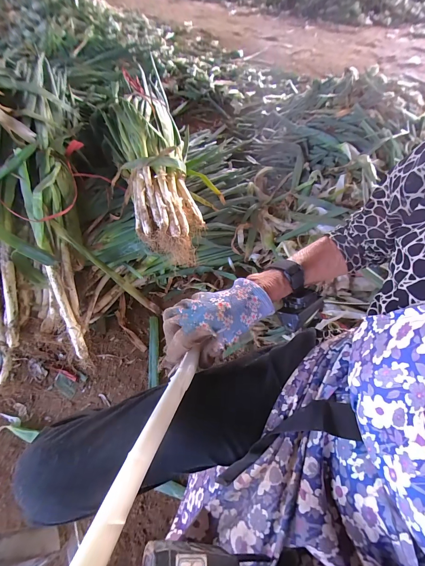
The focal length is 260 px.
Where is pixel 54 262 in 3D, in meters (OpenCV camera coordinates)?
(-0.425, -0.056, 0.685)

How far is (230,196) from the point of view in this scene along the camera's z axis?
100.3 centimetres

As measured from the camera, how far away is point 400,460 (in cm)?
18.5

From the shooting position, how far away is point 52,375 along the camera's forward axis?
743 millimetres

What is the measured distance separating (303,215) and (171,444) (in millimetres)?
863

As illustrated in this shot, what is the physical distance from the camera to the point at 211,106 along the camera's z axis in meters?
1.72

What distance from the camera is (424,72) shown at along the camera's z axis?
6.318 ft

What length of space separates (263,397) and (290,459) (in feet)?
0.21

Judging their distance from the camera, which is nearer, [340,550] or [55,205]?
[340,550]

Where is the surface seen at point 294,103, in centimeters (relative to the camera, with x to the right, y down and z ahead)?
(42.5, -93.6, 133.2)

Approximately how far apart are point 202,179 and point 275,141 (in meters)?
0.48

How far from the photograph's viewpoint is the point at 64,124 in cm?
84.4

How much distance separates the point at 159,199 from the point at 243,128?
1.04 meters

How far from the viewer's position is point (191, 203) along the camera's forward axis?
80.8 centimetres

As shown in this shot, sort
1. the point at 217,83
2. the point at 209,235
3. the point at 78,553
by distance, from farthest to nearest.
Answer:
1. the point at 217,83
2. the point at 209,235
3. the point at 78,553

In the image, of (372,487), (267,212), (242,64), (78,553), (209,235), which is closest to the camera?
(78,553)

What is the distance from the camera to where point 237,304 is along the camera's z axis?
30.2cm

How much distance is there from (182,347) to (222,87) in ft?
6.70

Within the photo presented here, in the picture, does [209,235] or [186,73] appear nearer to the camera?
[209,235]

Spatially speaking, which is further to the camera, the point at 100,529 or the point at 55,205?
the point at 55,205

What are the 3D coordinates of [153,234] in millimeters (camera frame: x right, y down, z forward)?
(-163, -134, 706)

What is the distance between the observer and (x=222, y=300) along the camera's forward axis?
0.30 m

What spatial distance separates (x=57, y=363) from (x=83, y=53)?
2432 millimetres
